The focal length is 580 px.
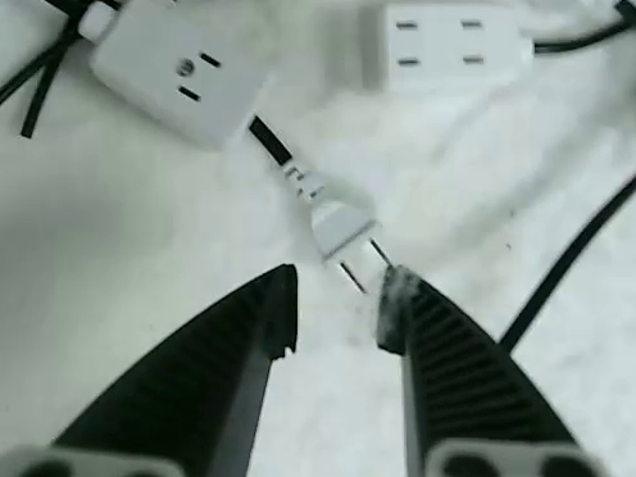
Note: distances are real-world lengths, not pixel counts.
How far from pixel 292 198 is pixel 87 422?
5.03 inches

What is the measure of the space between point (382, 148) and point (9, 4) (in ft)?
0.440

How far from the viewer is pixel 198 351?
0.105 meters

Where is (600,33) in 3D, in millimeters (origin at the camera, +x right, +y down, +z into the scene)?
(107, -78, 218)

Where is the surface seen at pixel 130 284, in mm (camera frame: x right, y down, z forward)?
(-64, 15, 199)

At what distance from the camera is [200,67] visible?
18.5cm

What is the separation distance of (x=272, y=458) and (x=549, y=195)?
0.139 meters

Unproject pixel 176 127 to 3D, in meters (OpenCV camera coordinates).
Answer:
(-0.047, -0.037, 0.190)

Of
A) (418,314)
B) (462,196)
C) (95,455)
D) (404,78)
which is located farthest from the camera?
(462,196)

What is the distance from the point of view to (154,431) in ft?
0.284

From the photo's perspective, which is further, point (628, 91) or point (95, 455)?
point (628, 91)

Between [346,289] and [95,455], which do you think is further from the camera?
[346,289]

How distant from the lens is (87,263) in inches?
7.72

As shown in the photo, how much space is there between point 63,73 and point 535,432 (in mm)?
178

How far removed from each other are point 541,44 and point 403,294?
138 millimetres

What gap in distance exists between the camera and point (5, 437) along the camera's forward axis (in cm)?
19.5

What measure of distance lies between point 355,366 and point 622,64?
15.3 centimetres

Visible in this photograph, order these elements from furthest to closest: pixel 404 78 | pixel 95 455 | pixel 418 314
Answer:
pixel 404 78 → pixel 418 314 → pixel 95 455

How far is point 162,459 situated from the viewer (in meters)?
0.082

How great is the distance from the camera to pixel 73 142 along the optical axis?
193mm

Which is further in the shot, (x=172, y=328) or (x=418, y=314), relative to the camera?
(x=172, y=328)

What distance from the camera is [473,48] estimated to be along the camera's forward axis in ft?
0.631

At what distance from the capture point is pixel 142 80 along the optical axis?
18.3 cm
